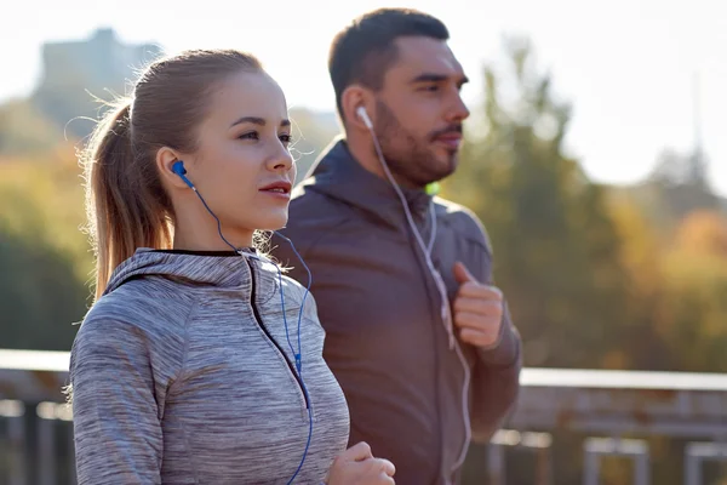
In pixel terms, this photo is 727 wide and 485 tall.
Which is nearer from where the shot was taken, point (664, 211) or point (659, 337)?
point (659, 337)

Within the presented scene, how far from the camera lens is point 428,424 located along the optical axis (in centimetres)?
238

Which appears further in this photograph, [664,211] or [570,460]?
[664,211]

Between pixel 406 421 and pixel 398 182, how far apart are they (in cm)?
61

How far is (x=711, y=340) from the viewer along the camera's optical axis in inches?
1035

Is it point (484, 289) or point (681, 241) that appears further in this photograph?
point (681, 241)

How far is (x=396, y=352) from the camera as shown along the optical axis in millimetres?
2398

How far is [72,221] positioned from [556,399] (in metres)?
25.7

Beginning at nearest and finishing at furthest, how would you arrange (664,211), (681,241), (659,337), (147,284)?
(147,284) → (659,337) → (681,241) → (664,211)

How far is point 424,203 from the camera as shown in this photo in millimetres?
2564

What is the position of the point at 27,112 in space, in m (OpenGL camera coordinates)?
(-17.70, 6.86, -53.19)

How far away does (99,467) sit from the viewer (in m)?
1.37

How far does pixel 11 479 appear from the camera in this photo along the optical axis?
12.2 feet

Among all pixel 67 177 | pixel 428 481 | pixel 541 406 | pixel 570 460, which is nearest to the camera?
pixel 428 481

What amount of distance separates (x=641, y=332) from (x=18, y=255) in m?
16.4

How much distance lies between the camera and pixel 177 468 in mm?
1445

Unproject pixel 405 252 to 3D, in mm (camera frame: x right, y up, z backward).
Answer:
(104, -26, -2506)

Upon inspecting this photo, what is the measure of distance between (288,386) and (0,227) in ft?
83.2

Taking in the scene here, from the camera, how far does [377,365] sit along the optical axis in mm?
2381

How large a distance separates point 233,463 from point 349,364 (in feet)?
3.02

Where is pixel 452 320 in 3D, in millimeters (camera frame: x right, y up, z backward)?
(218, -192, -2477)

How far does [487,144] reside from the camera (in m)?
24.2

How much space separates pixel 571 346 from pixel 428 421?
2318 centimetres
